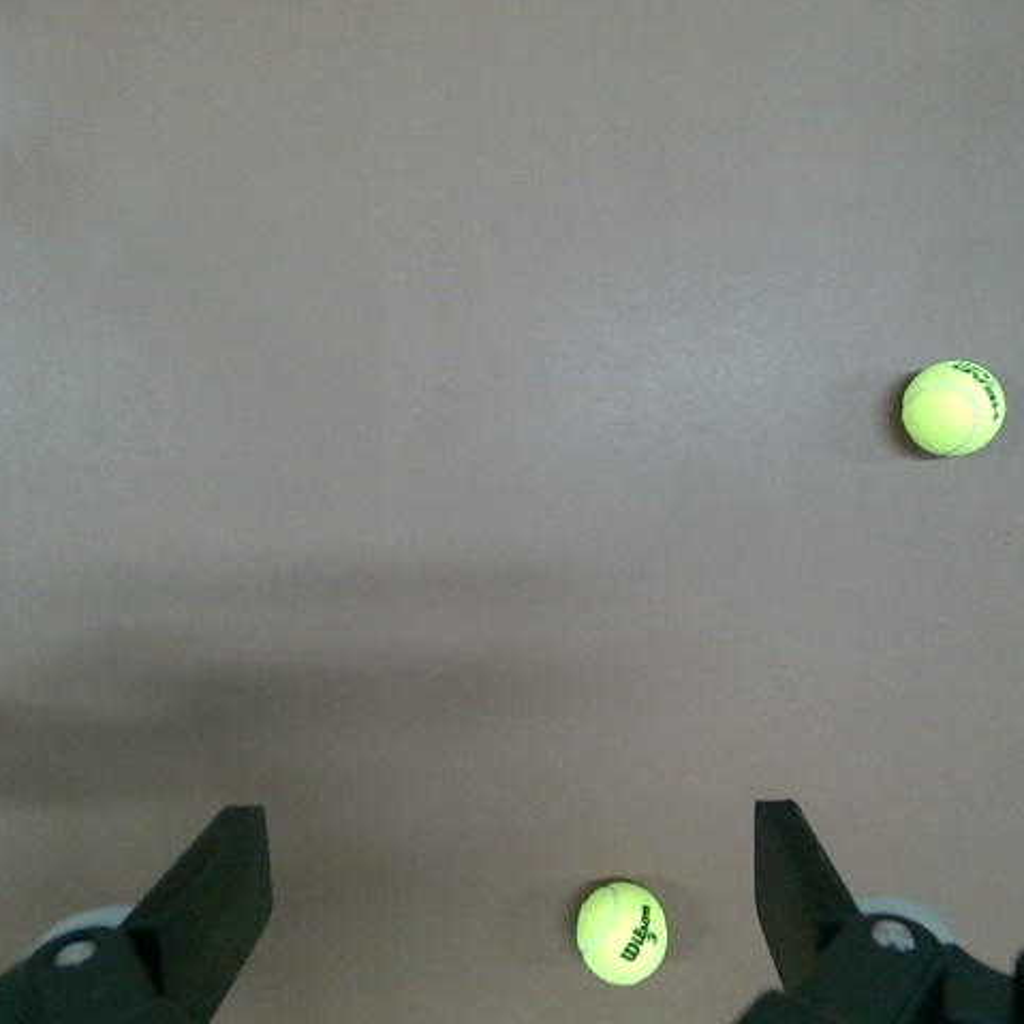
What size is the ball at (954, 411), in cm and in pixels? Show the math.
Real size ≈ 6.6 cm
Edge pixels: (954, 362), (954, 456)
Size in pixels = 456 − 362 = 94 px
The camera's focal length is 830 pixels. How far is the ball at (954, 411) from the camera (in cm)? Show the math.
Depth = focal length × real size / size in pixels = 830 × 6.6 / 94 = 58.3 cm
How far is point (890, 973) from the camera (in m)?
0.098
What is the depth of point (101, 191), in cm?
60.9
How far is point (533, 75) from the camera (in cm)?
60.0
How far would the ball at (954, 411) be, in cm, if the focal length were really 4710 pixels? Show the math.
Depth = focal length × real size / size in pixels = 4710 × 6.6 / 94 = 330.7 cm
